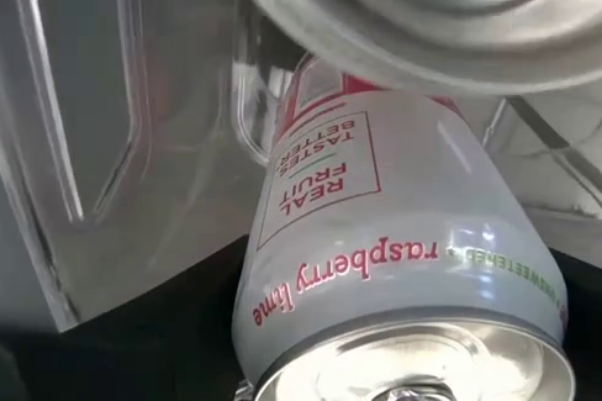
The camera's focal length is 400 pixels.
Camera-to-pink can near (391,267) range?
The camera is 0.065 metres from the pink can near (391,267).
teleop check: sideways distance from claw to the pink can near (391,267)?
Estimate: 0.004 metres to the left.
